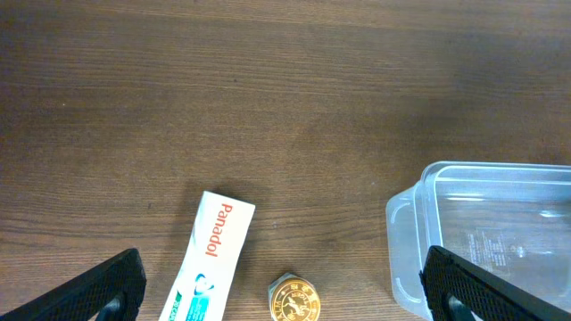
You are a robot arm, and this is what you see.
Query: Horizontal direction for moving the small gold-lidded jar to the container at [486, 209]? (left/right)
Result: right
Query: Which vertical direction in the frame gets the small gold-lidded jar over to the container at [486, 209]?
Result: up
